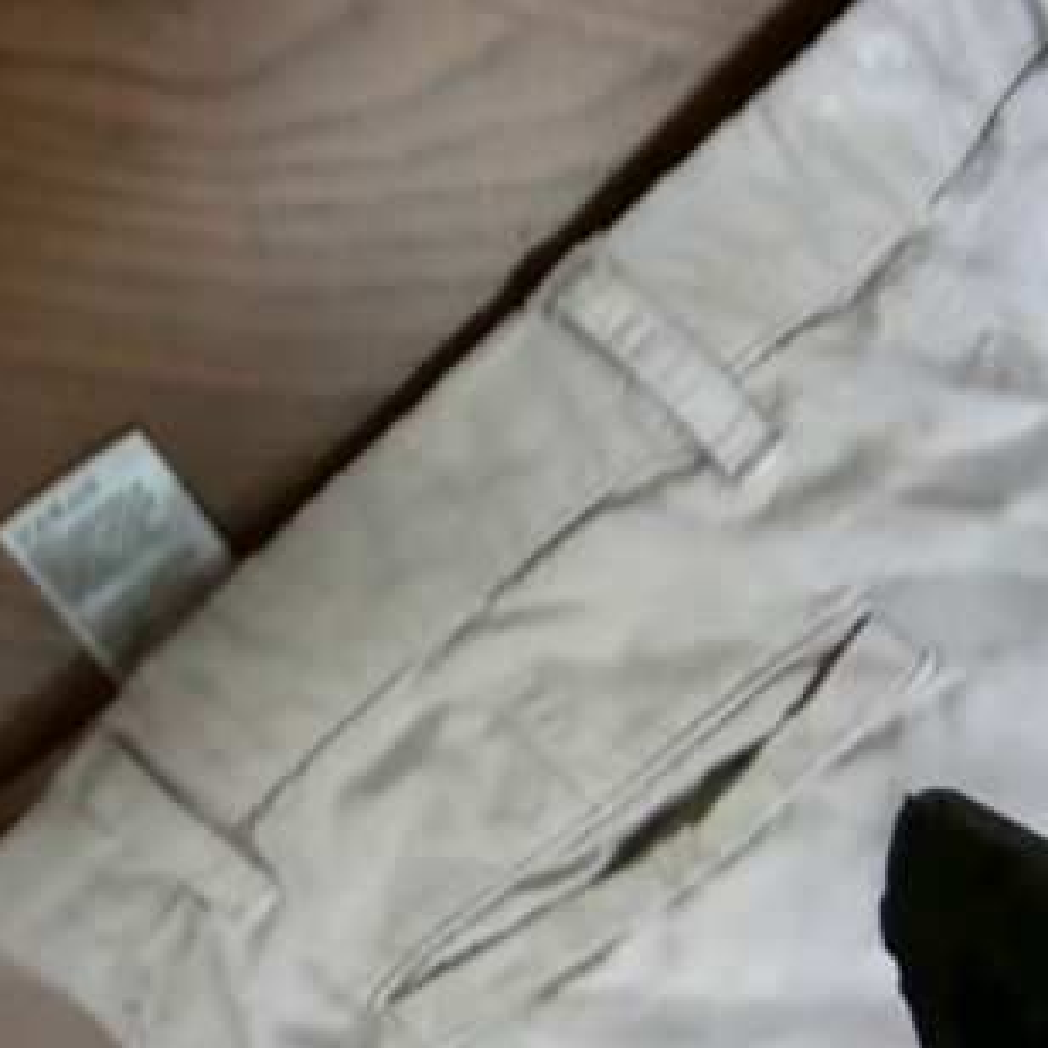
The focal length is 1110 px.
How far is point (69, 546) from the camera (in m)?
0.228
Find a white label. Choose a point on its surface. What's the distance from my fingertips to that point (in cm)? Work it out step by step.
Where the fingertips would meet: at (360, 830), depth ~ 9.5 cm
White label: at (113, 539), depth ~ 22.8 cm
Ahead = object depth - fingertip depth = 22.8 - 9.5 = 13.3 cm
Right of the fingertips ~ -5.2 cm
Down from the fingertips ~ -1.3 cm
Straight-line distance = sqrt(ahead**2 + right**2 + down**2) = sqrt(13.3**2 + (-5.2)**2 + (-1.3)**2) = 14.3 cm
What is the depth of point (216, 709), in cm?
24.0
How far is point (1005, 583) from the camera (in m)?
0.258
